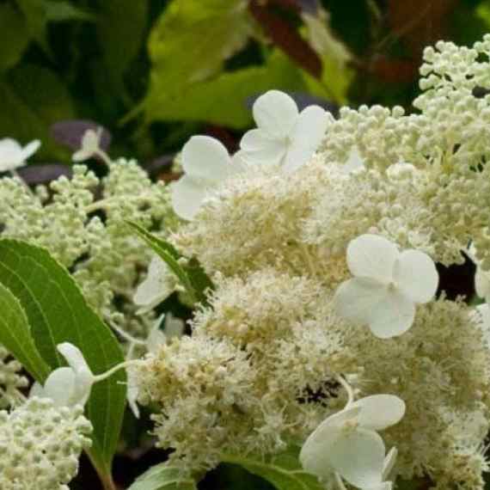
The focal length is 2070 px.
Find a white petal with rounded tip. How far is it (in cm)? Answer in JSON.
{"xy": [358, 457], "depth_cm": 53.7}
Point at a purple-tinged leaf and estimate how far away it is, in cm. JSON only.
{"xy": [76, 133], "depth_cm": 79.1}
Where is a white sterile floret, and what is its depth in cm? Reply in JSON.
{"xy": [385, 285], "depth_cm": 53.7}
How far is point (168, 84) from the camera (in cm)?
88.2
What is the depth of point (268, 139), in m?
0.58
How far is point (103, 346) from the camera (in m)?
0.59
